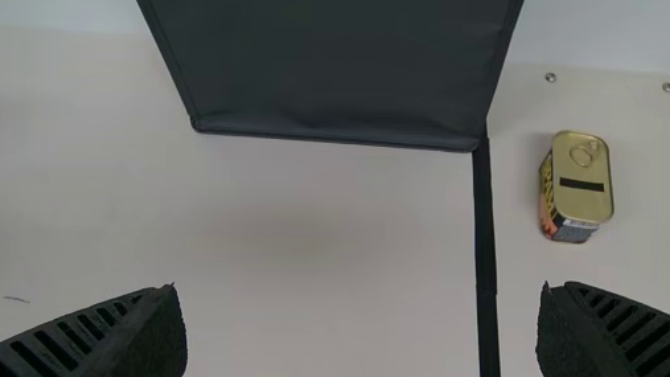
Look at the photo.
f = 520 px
### If you measured the can @ (575, 180) with a tape, what would you get along its longest side?
1) 3.5 centimetres
2) 10.8 centimetres
3) 2.0 centimetres
4) 6.2 centimetres
2

### What's the can @ (575, 180)'s width?
1) 6.5 centimetres
2) 13.2 centimetres
1

### Guess how far the can @ (575, 180) is from the lens.
1) 325.1 centimetres
2) 48.1 centimetres
3) 171.9 centimetres
4) 90.9 centimetres
2

